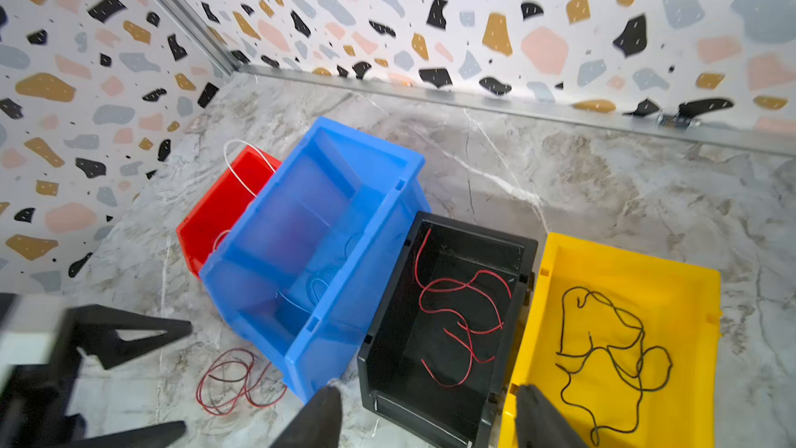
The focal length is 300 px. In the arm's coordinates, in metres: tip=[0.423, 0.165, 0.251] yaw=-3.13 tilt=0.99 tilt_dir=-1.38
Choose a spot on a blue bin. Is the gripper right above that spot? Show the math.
Blue bin: at (295, 275)
Going straight down, the gripper lands at: (485, 405)
Error right in the image ≈ -0.227 m
Error up in the image ≈ 0.131 m
Image right, in the arm's axes = (cos(yaw), sin(yaw)) = (cos(-3.13), sin(-3.13)) = (-1.000, -0.012)
Image up, in the arm's axes = (-sin(yaw), cos(yaw)) = (0.012, -1.000)
Move = error right × image right + error up × image up = -0.227 × (-1.000, -0.012) + 0.131 × (0.012, -1.000) = (0.229, -0.128) m
New position = tip + move = (0.423, 0.165) + (0.229, -0.128) = (0.652, 0.037) m
Length of the move = √(0.229² + (-0.128)²) = 0.262 m
Lined up (within 0.02 m)? 0.262 ≥ 0.02, so no
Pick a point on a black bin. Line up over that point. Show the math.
Black bin: at (397, 327)
Going straight down, the gripper lands at: (485, 405)
Error right in the image ≈ -0.085 m
Error up in the image ≈ 0.063 m
Image right, in the arm's axes = (cos(yaw), sin(yaw)) = (cos(-3.13), sin(-3.13)) = (-1.000, -0.012)
Image up, in the arm's axes = (-sin(yaw), cos(yaw)) = (0.012, -1.000)
Move = error right × image right + error up × image up = -0.085 × (-1.000, -0.012) + 0.063 × (0.012, -1.000) = (0.086, -0.062) m
New position = tip + move = (0.423, 0.165) + (0.086, -0.062) = (0.509, 0.103) m
Length of the move = √(0.086² + (-0.062)²) = 0.106 m
Lined up already (within 0.02 m)? 0.106 ≥ 0.02, so no
